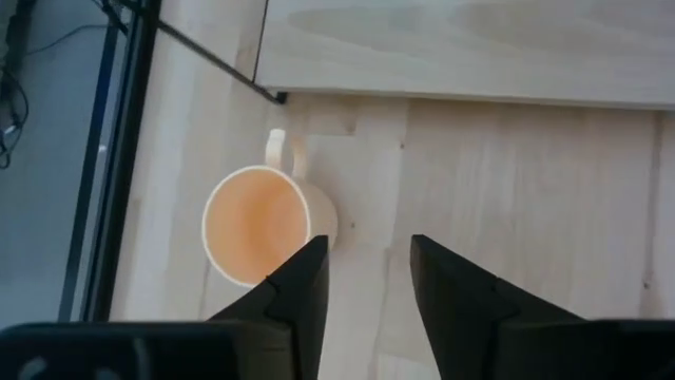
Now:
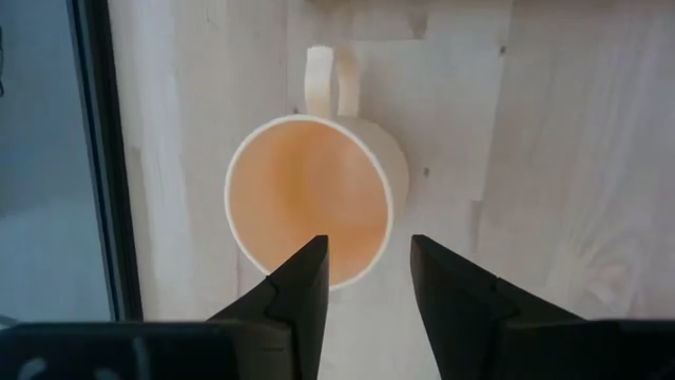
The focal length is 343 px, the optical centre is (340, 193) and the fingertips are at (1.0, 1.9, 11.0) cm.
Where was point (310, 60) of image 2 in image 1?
[271, 136]
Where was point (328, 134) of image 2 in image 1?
[279, 183]
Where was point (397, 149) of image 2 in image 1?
[331, 206]
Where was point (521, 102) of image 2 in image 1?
[415, 180]
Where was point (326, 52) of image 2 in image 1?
[281, 132]
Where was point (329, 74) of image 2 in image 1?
[281, 145]
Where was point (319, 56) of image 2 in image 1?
[276, 134]
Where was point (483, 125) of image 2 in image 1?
[391, 193]
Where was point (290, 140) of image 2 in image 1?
[253, 187]
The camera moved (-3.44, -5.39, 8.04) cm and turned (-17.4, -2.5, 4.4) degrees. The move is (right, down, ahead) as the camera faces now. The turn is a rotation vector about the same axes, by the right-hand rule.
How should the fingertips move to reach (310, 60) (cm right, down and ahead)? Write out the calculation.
Match in image 1: (271, 136)
Lens distortion: small
With the camera's turn undone = (271, 136) rotated by (17.4, 2.5, -4.4) degrees = (272, 26)
Parallax in x = 272 - 310 = -38 px
Pixels from centre = 272 - 340 = -68 px
Depth = (focal length × move right - pixels from centre × move ahead) / parallax = (343 × (-3.44) - (-68) × 8.04) / (-38) = (-1179.92 - (-546.72)) / (-38) = -633.2 / (-38) = 16.7 cm
Right of the camera = (x - centre x) × depth / focal length = (310 - 340) × 16.7 / 343 = -1.5 cm
Down from the camera = (y - centre y) × depth / focal length = (60 - 193) × 16.7 / 343 = -6.5 cm
From the fingertips = (right, down, depth) - fingertips = (-1.5, -6.5, 16.7) - (1.0, 1.9, 11.0) = (-2.5, -8.4, 5.7) cm
Would the fingertips close on that exact spot? no
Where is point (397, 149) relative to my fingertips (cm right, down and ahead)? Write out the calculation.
Match in image 1: (331, 206)
Lens distortion: small
With the camera's turn undone = (331, 206) rotated by (17.4, 2.5, -4.4) degrees = (343, 100)
Parallax in x = 343 - 397 = -54 px
Pixels from centre = 343 - 340 = 3 px
Depth = (focal length × move right - pixels from centre × move ahead) / parallax = (343 × (-3.44) - 3 × 8.04) / (-54) = (-1179.92 - 24.12) / (-54) = -1204.04 / (-54) = 22.3 cm
Right of the camera = (x - centre x) × depth / focal length = (397 - 340) × 22.3 / 343 = 3.7 cm
Down from the camera = (y - centre y) × depth / focal length = (149 - 193) × 22.3 / 343 = -2.9 cm
From the fingertips = (right, down, depth) - fingertips = (3.7, -2.9, 22.3) - (1.0, 1.9, 11.0) = (2.7, -4.8, 11.3) cm
Would the fingertips close on that exact spot? no
